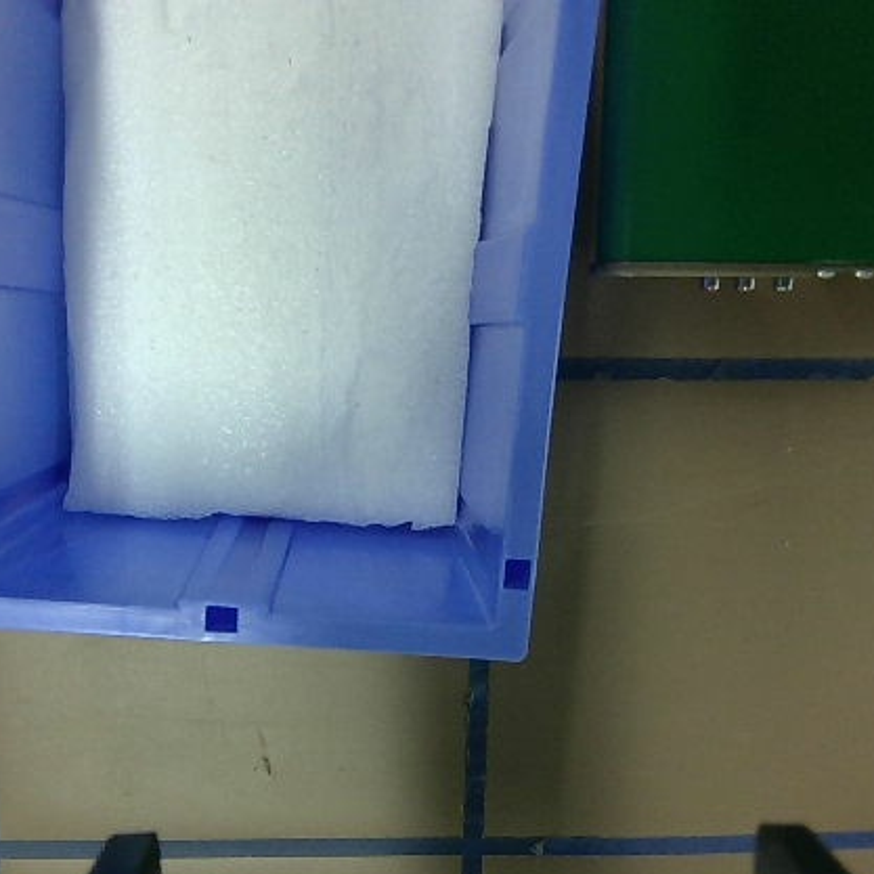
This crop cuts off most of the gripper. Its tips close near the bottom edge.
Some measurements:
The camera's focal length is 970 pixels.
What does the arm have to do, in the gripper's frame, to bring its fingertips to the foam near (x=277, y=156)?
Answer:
left by 52 millimeters; up by 168 millimeters; forward by 239 millimeters
